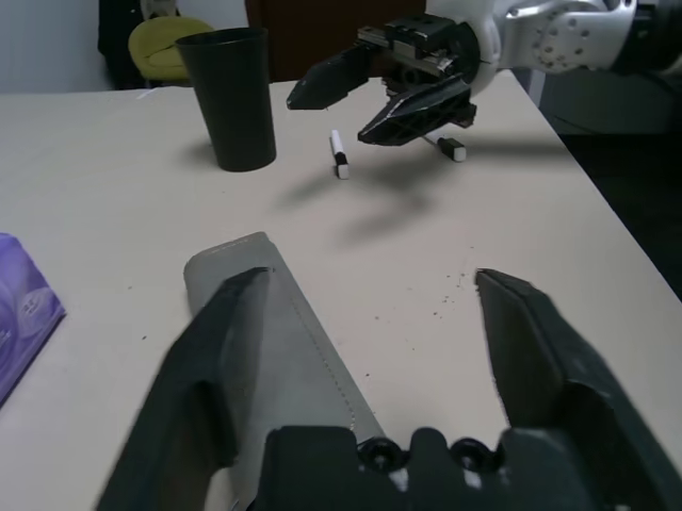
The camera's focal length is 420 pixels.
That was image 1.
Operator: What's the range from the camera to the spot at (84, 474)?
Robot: 17.6 centimetres
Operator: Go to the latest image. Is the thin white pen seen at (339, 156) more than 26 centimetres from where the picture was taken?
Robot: yes
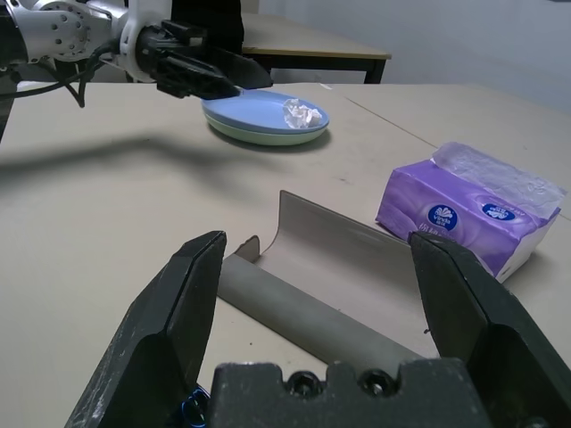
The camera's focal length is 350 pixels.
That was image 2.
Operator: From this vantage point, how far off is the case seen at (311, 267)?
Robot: 28.7 centimetres
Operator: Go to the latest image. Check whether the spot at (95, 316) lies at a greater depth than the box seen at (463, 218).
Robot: no
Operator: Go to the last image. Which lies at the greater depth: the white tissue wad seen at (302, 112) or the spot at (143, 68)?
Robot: the white tissue wad seen at (302, 112)
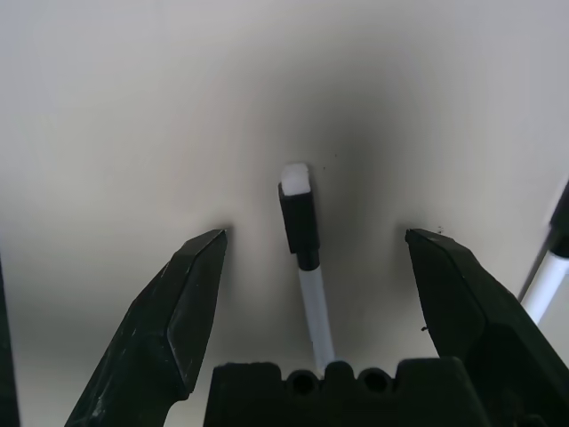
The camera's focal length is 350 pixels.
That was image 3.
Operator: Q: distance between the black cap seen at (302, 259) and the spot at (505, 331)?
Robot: 7.5 centimetres
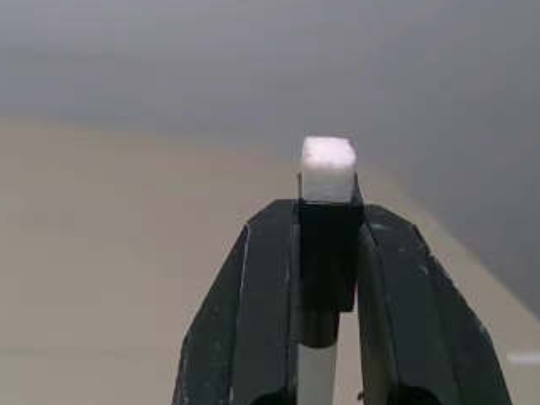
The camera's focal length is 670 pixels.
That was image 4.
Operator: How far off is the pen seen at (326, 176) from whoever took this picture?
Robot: 12.7 centimetres
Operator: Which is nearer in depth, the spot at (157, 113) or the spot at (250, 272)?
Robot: the spot at (250, 272)
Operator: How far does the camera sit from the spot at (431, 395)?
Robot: 8.1 centimetres
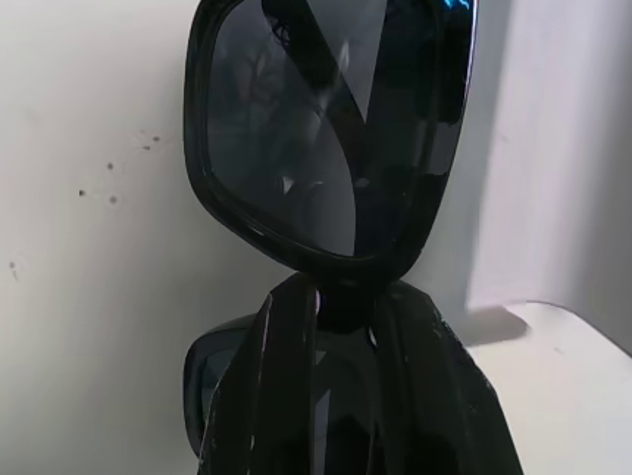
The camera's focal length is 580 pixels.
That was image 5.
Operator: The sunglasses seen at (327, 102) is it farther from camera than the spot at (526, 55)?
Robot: no
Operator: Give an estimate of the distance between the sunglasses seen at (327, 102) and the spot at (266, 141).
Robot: 1.4 centimetres
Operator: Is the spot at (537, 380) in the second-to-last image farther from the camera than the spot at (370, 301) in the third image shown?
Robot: yes
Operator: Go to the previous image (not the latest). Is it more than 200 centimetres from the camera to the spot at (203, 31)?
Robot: no
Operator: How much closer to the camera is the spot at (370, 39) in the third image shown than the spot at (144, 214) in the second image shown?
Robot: 21.2 centimetres
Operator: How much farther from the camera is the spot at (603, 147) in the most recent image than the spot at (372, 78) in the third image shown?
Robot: 11.2 centimetres
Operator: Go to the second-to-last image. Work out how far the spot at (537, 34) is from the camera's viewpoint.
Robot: 127.9 centimetres
